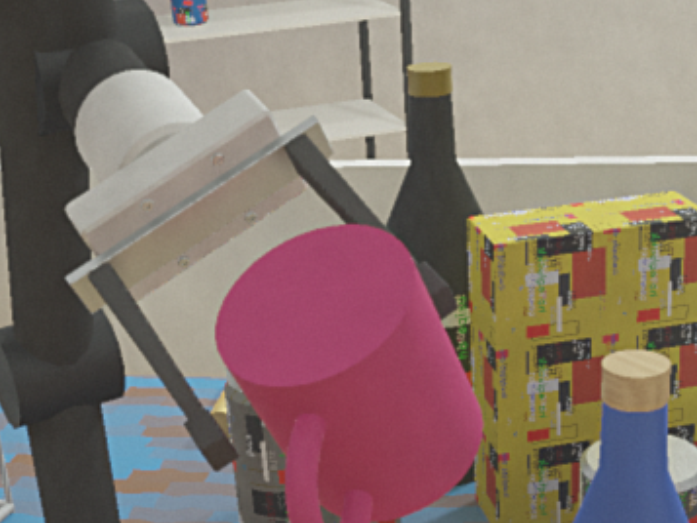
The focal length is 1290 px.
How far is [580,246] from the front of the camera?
81.0 centimetres

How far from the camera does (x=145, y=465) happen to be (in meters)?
1.01

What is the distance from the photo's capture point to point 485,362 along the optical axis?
85.1cm

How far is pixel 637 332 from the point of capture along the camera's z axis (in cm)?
83.8

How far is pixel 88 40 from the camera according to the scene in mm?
622

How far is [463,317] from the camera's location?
90.1 centimetres

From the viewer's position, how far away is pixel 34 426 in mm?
756

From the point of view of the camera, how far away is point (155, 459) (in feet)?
3.33
